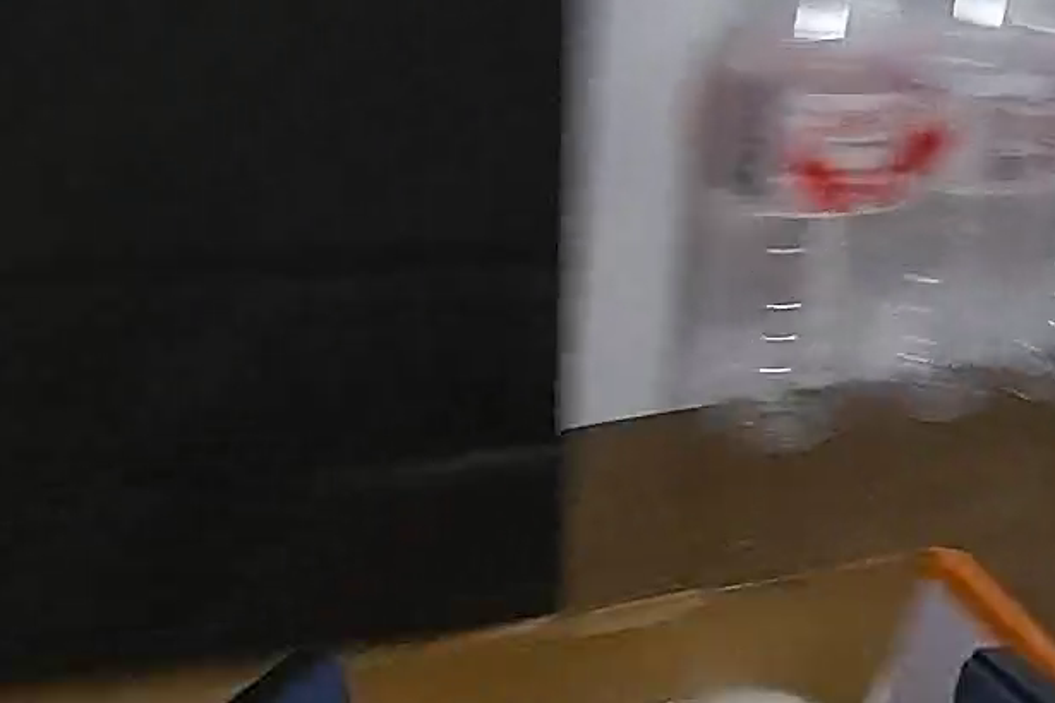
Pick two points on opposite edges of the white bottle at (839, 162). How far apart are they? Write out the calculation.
Physical span ≈ 8.5 cm
Edges: (703, 156), (925, 167)
Span in the image = √((925 - 703)² + (167 - 156)²) = 222 px
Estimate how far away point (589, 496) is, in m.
0.48
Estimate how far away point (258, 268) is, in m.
0.34
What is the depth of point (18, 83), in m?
0.29
